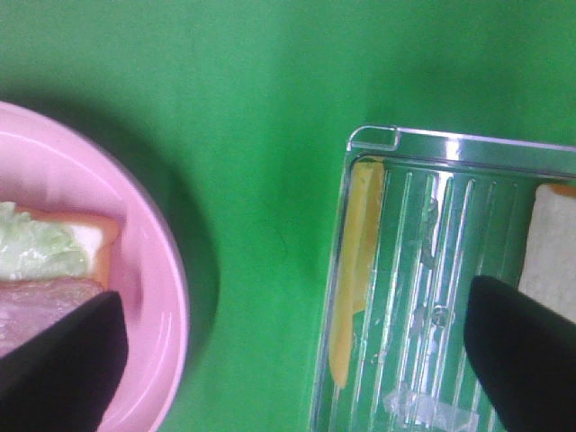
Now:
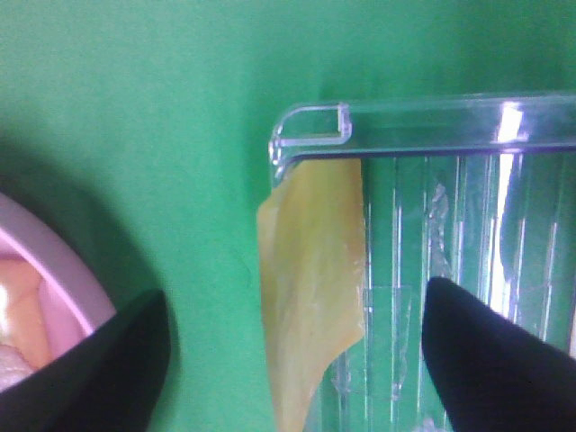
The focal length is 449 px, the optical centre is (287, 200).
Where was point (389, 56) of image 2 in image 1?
[412, 105]
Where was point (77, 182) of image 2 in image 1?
[166, 160]
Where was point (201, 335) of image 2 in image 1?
[236, 297]
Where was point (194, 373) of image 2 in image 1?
[224, 329]
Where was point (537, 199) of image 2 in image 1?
[497, 218]
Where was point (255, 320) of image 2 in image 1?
[282, 289]
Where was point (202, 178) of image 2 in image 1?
[264, 171]
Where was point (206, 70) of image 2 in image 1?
[284, 94]
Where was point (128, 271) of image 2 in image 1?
[188, 237]
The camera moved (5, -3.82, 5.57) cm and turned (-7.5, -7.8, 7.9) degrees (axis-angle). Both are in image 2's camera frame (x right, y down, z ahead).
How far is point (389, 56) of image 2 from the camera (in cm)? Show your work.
Same point in image 1: (412, 105)
Lens distortion: small
Corrected for the turn = (412, 105) rotated by (7.5, 7.8, -7.9) degrees = (467, 13)
Shift in x = 467 − 389 = 78 px
Pixels from centre = 467 − 287 = 180 px
Depth = (focal length × move right − pixels from centre × move ahead) ÷ shift = (449 × 5 − 180 × 5.57) ÷ 78 = (2245 − 1002.6) ÷ 78 = 1242.4 ÷ 78 = 15.9 cm
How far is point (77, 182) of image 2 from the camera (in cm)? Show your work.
Same point in image 1: (166, 160)
Lens distortion: small
Corrected for the turn = (166, 160) rotated by (7.5, 7.8, -7.9) degrees = (220, 115)
Shift in x = 220 − 77 = 143 px
Pixels from centre = 220 − 287 = -67 px
Depth = (focal length × move right − pixels from centre × move ahead) ÷ shift = (449 × 5 − (-67) × 5.57) ÷ 143 = (2245 − (-373.19)) ÷ 143 = 2618.19 ÷ 143 = 18.3 cm
